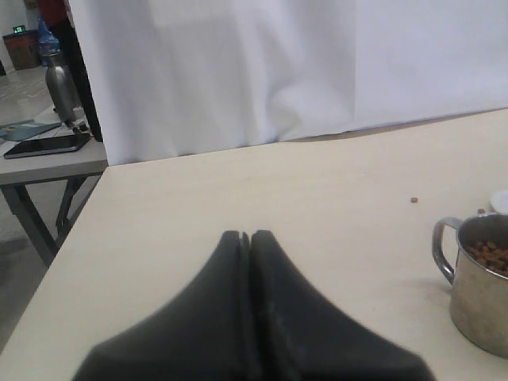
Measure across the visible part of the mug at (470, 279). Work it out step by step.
Real size ≈ 9.5 cm
Endpoints: (470, 217), (470, 340)
Size in the image = 340 − 217 = 123 px
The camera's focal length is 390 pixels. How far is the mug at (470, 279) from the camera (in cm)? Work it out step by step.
Distance = focal length × real size ÷ size in the image = 390 × 9.5 ÷ 123 = 30.1 cm
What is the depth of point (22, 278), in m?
1.486
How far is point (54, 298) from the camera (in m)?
0.415
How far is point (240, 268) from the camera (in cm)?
9.1
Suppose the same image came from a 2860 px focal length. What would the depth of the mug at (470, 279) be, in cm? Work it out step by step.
Distance = focal length × real size ÷ size in the image = 2860 × 9.5 ÷ 123 = 220.9 cm
